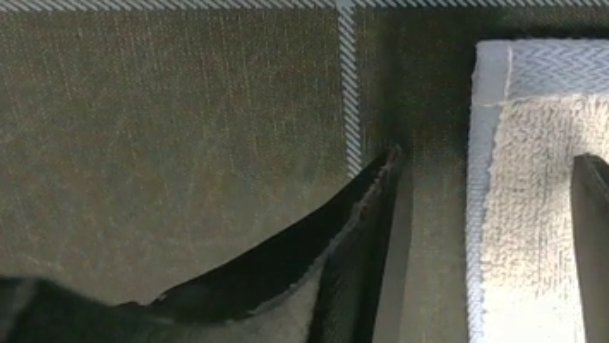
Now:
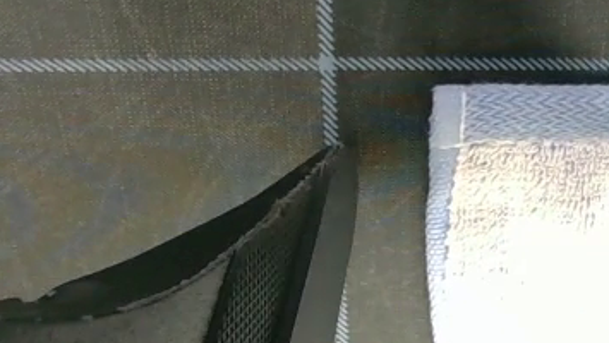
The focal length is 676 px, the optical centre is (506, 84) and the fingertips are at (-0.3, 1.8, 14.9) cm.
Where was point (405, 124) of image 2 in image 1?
[427, 65]
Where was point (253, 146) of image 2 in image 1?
[266, 90]
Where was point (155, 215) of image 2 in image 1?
[165, 163]
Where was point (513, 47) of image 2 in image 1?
out of view
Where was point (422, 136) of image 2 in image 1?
[449, 81]
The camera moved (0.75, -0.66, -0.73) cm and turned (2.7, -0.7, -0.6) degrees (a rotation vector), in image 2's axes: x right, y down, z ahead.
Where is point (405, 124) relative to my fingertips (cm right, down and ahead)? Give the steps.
Same point in image 1: (427, 65)
Lens distortion: small
Corrected for the turn = (427, 65) rotated by (-2.7, 0.7, 0.6) degrees = (435, 96)
Shift in x = 435 - 405 = 30 px
Pixels from centre = 435 - 506 = -71 px
Depth = (focal length * move right - pixels from centre * move ahead) / shift = (676 * 0.75 - (-71) * (-0.73)) / 30 = (507 - 51.83) / 30 = 455.17 / 30 = 15.2 cm
Right of the camera = (x - centre x) * depth / focal length = (405 - 506) * 15.2 / 676 = -2.3 cm
Down from the camera = (y - centre y) * depth / focal length = (124 - 84) * 15.2 / 676 = 0.9 cm
Offset = (right, down, depth) - fingertips = (-2.3, 0.9, 15.2) - (-0.3, 1.8, 14.9) = (-2.0, -0.9, 0.3) cm
If I closed now, would that point be between the fingertips? maybe
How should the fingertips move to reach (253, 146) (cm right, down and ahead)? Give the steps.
Same point in image 1: (266, 90)
Lens distortion: small
Corrected for the turn = (266, 90) rotated by (-2.7, 0.7, 0.6) degrees = (275, 119)
Shift in y = 119 - 146 = -27 px
Pixels from centre = 119 - 84 = 35 px
Depth = (focal length * move down - pixels from centre * move ahead) / shift = (676 * (-0.66) - 35 * (-0.73)) / (-27) = (-446.16 - (-25.55)) / (-27) = -420.61 / (-27) = 15.6 cm
Right of the camera = (x - centre x) * depth / focal length = (253 - 506) * 15.6 / 676 = -5.8 cm
Down from the camera = (y - centre y) * depth / focal length = (146 - 84) * 15.6 / 676 = 1.4 cm
Offset = (right, down, depth) - fingertips = (-5.8, 1.4, 15.6) - (-0.3, 1.8, 14.9) = (-5.5, -0.4, 0.7) cm
If I closed now, would that point be between the fingertips? no
